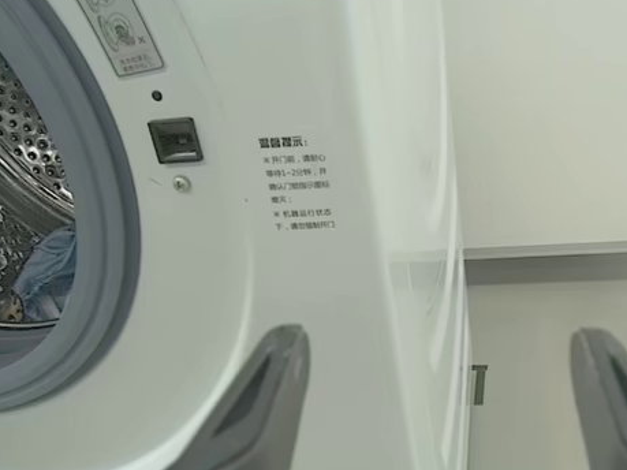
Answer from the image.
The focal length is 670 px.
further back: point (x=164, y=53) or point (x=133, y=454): point (x=133, y=454)
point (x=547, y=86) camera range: 882 millimeters
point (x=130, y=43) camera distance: 324 millimeters
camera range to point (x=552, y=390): 817 millimeters
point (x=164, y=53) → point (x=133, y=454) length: 258 millimeters
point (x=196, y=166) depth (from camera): 344 millimeters
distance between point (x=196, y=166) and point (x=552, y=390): 637 millimeters
